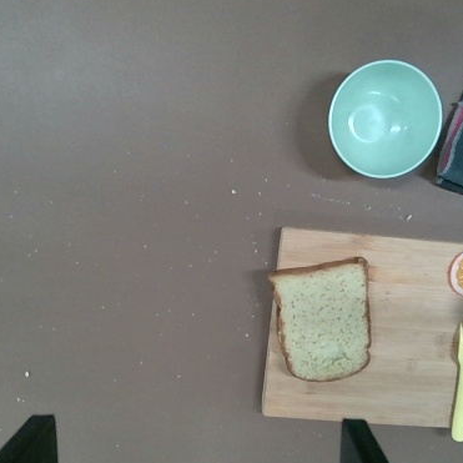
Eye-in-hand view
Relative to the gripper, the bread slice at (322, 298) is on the right.
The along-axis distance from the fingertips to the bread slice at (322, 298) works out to 391 millimetres.
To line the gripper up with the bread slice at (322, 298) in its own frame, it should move 115 millimetres to the right and 37 millimetres down.
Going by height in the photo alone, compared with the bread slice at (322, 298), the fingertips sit lower.
